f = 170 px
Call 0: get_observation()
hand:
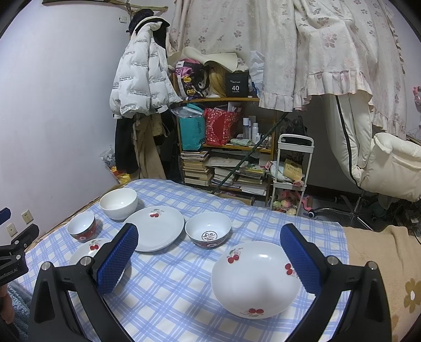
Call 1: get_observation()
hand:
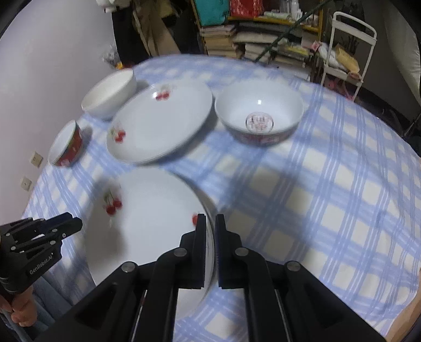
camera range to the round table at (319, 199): 168 millimetres
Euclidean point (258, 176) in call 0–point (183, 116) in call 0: 653 millimetres
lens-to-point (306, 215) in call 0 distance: 1017 millimetres
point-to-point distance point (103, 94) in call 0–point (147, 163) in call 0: 737 millimetres
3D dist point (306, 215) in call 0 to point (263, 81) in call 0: 925 millimetres
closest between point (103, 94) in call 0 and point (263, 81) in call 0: point (263, 81) in call 0
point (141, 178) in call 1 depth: 199 millimetres
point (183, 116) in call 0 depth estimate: 1070 millimetres
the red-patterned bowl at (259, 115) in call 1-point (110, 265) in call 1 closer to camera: point (110, 265) in call 1
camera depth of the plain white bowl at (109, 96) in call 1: 246 millimetres
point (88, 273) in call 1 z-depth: 175 millimetres
